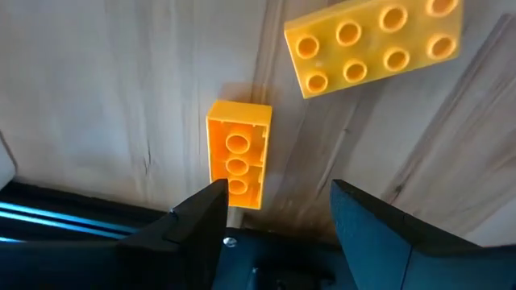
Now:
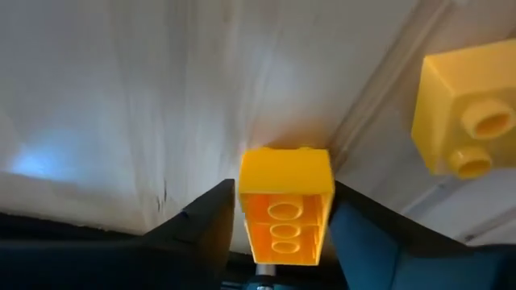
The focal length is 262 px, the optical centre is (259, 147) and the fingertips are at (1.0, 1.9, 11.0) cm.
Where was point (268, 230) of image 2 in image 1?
[225, 165]
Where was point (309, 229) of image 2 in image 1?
[254, 168]
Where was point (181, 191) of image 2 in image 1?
[160, 153]
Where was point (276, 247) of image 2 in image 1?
[231, 186]
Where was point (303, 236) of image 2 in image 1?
[250, 175]
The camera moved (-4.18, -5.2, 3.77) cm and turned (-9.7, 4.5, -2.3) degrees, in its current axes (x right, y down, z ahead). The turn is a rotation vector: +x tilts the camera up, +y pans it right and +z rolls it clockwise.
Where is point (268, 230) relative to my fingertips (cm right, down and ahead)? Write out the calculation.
Match in image 1: (225, 165)
Lens distortion: small
Corrected for the turn = (225, 165) rotated by (9.7, -4.5, 2.3) degrees = (204, 119)
Disparity in y = 119 - 230 = -111 px
Pixels from centre = 119 - 147 = -28 px
Depth = (focal length × move down - pixels from centre × move ahead) / disparity = (262 × (-5.2) - (-28) × 3.77) / (-111) = (-1362.4 - (-105.56)) / (-111) = -1256.84 / (-111) = 11.3 cm
Right of the camera = (x - centre x) × depth / focal length = (268 - 259) × 11.3 / 262 = 0.4 cm
Down from the camera = (y - centre y) × depth / focal length = (230 - 147) × 11.3 / 262 = 3.6 cm
From the fingertips = (right, down, depth) - fingertips = (0.4, 3.6, 11.3) - (1.0, 1.9, 11.0) = (-0.6, 1.7, 0.3) cm
If I closed now, would that point be between the fingertips? maybe
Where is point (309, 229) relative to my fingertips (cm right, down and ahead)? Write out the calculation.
Match in image 1: (254, 168)
Lens distortion: small
Corrected for the turn = (254, 168) rotated by (9.7, -4.5, 2.3) degrees = (233, 123)
Disparity in y = 123 - 229 = -106 px
Pixels from centre = 123 - 147 = -24 px
Depth = (focal length × move down - pixels from centre × move ahead) / disparity = (262 × (-5.2) - (-24) × 3.77) / (-106) = (-1362.4 - (-90.48)) / (-106) = -1271.92 / (-106) = 12.0 cm
Right of the camera = (x - centre x) × depth / focal length = (309 - 259) × 12.0 / 262 = 2.3 cm
Down from the camera = (y - centre y) × depth / focal length = (229 - 147) × 12.0 / 262 = 3.8 cm
From the fingertips = (right, down, depth) - fingertips = (2.3, 3.8, 12.0) - (1.0, 1.9, 11.0) = (1.3, 1.9, 1.0) cm
If I closed now, would that point be between the fingertips? no
